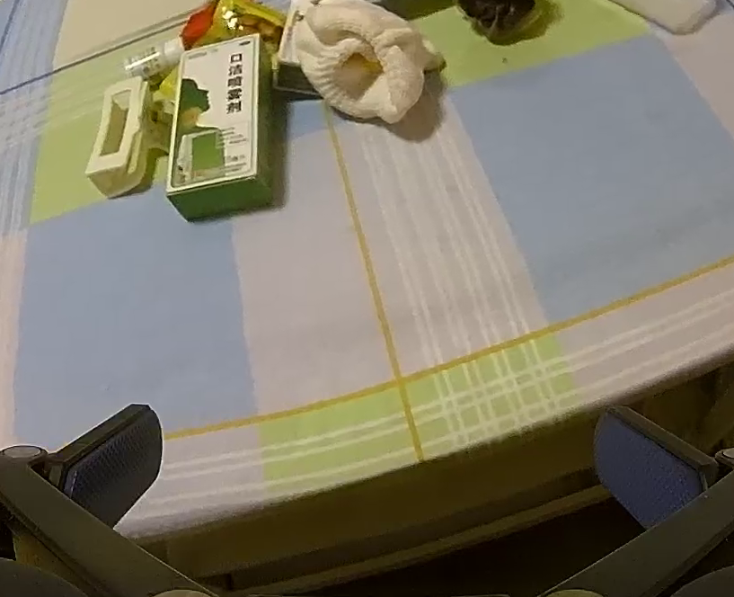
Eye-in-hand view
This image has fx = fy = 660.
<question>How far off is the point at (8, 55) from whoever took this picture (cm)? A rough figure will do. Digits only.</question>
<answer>54</answer>
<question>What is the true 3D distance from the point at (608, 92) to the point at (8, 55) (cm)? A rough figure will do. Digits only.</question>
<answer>52</answer>
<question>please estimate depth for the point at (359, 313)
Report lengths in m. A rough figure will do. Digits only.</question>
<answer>0.34</answer>
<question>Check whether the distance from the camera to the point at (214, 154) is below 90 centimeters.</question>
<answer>yes</answer>
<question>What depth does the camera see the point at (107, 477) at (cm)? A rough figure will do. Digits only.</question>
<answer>10</answer>
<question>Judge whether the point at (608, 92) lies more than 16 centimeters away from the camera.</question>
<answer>yes</answer>
